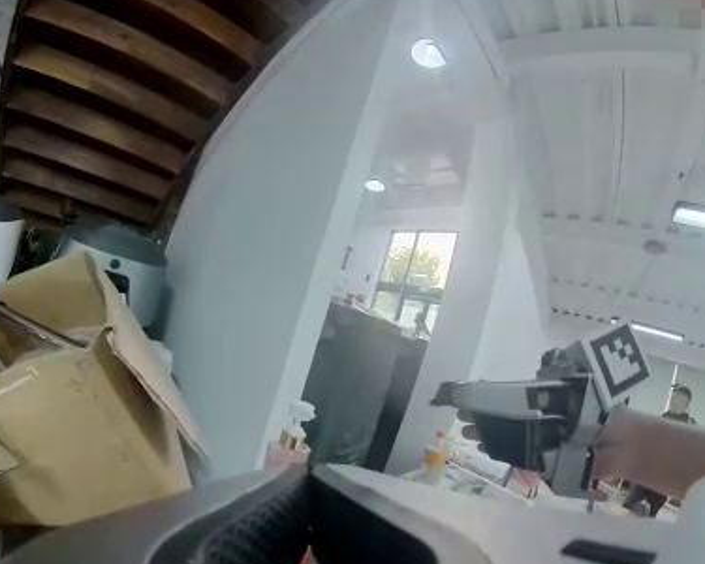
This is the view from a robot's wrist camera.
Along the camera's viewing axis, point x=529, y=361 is 488 centimeters out.
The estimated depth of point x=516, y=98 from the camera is 157 centimeters.
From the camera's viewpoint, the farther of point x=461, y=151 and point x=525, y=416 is point x=461, y=151.
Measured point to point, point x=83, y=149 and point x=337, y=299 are 192 centimeters apart.
